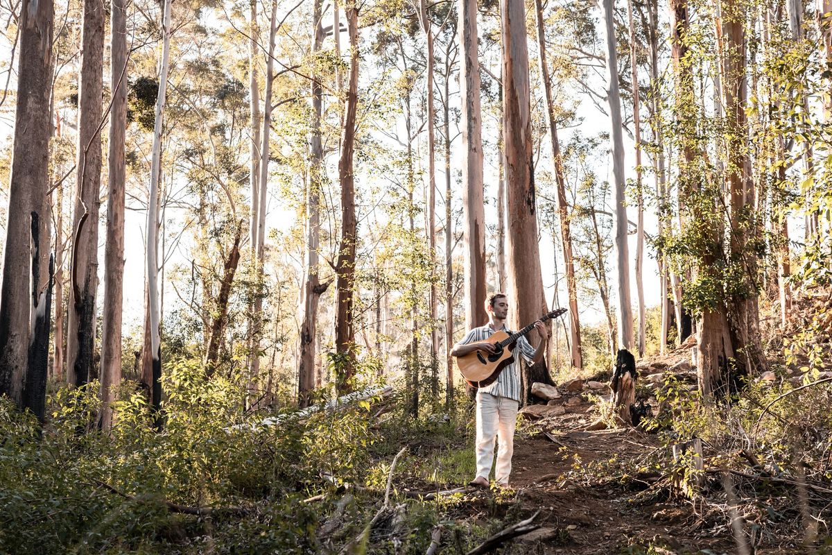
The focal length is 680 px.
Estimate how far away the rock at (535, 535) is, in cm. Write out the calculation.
Opposite edges: (518, 538), (556, 530)
True span ≈ 25.0 cm
Span in pixels = sqrt((556 - 518)^2 + (538 - 530)^2) = 39 px
Distance = focal length * true span / span in pixels = 680 * 25.0 / 39 = 435.9 cm
